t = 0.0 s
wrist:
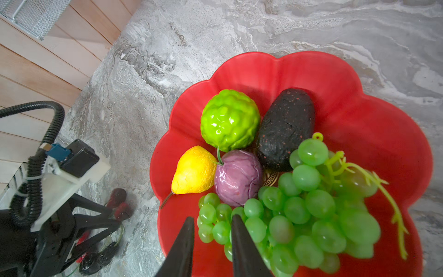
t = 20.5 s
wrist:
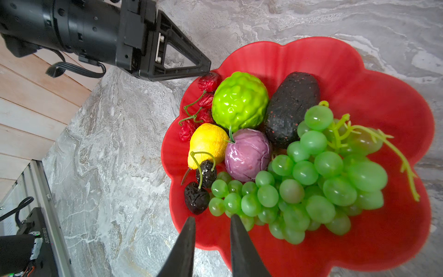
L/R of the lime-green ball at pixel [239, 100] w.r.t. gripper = Right
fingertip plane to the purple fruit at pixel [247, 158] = 7.0 centimeters
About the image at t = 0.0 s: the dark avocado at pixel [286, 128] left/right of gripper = Right
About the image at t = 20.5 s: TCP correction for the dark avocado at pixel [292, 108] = Right: 8.4 centimeters; up: 4.1 centimeters
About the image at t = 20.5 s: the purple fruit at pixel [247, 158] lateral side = Right
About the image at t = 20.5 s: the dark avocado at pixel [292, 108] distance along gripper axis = 8.7 centimeters
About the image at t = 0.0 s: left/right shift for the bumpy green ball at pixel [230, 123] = Right: 2.1 centimeters
